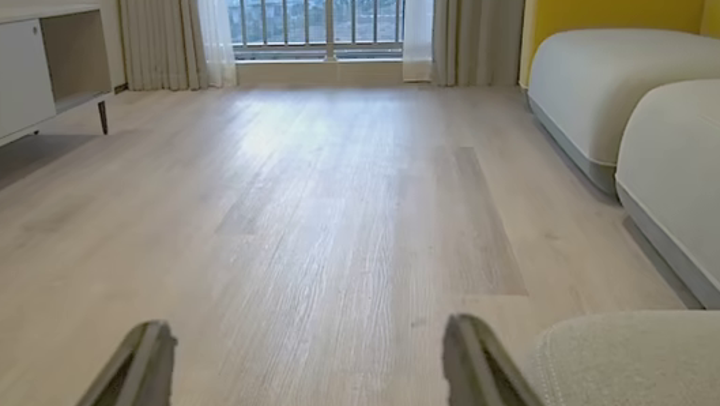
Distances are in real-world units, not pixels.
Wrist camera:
The estimated distance from the spot at column 588, row 19 to the spot at column 506, row 181 is 3.6 ft.
A string stretched from the spot at column 410, row 97 to the spot at column 304, row 210 would measure 5.2 ft.
Given the spot at column 588, row 19 and the spot at column 410, row 97, the farther one from the lens is the spot at column 410, row 97.
